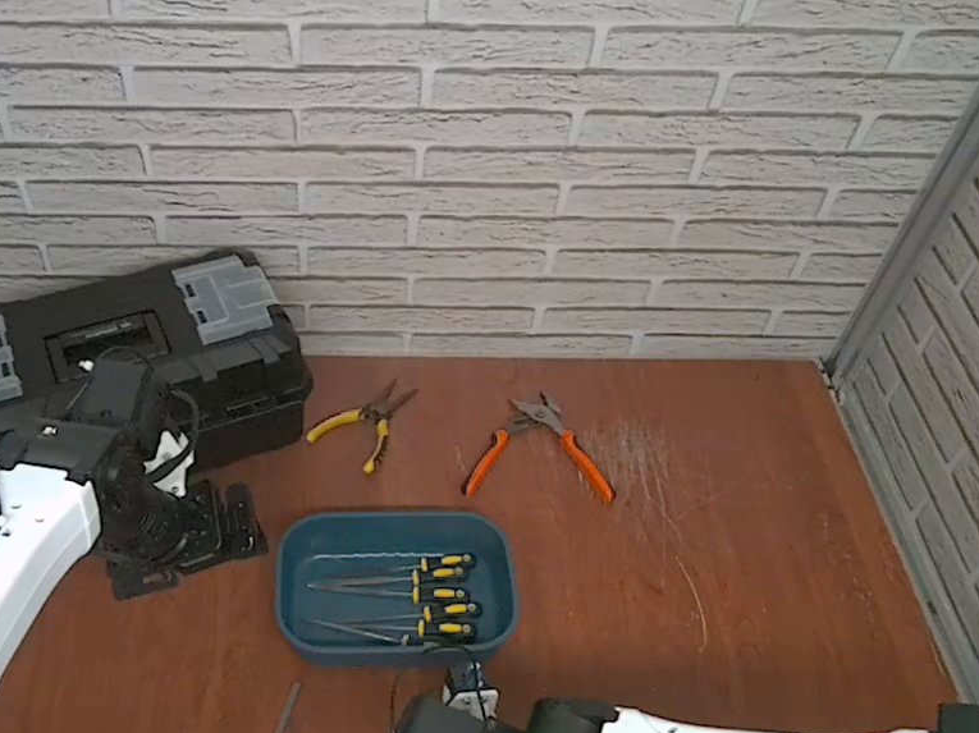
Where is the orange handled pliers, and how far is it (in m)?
(526, 417), 1.163 m
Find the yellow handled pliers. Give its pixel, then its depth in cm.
(382, 407), 117.3 cm
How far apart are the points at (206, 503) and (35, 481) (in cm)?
20.0
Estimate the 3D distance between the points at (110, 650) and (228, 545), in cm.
29.4
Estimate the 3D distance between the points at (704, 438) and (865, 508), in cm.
19.7
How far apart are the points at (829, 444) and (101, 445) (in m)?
0.933
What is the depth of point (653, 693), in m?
0.945
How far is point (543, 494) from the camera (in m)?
1.100
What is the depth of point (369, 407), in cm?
116.9
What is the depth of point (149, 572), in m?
0.758
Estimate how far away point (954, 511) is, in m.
1.044
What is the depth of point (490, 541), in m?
0.978
